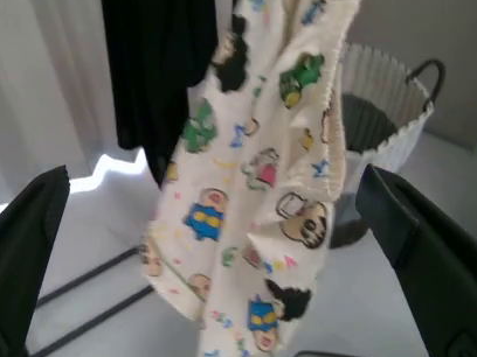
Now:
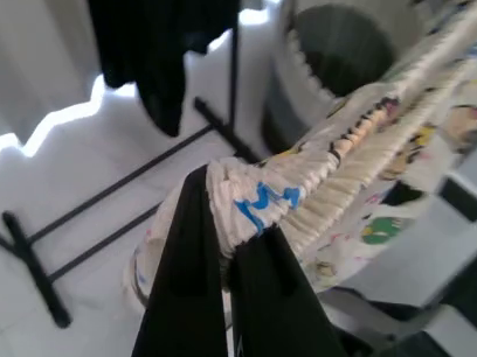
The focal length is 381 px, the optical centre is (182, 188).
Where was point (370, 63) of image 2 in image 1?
[372, 141]
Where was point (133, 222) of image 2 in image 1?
[131, 296]
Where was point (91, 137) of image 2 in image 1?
[94, 210]
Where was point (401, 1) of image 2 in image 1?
[396, 80]
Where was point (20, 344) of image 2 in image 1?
out of view
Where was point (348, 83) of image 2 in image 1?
hidden
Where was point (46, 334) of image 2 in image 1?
out of view
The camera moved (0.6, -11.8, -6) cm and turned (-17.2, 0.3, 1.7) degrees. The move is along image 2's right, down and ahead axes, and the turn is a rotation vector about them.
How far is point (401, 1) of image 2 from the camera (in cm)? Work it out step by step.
Match in image 1: (396, 80)
Lens distortion: small
With the camera's turn undone = (396, 80) rotated by (17.2, -0.3, -1.7) degrees = (420, -67)
Disparity in y = -67 - 1 = -68 px
Pixels from centre = -67 - 188 = -255 px
Depth = (focal length × move down - pixels from centre × move ahead) / disparity = (381 × (-11.8) - (-255) × (-6)) / (-68) = (-4495.8 - 1530) / (-68) = -6025.8 / (-68) = 88.6 cm
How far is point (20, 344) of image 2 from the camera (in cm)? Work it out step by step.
Match in image 1: out of view, so can't triangulate
Depth ≈ 96.4 cm
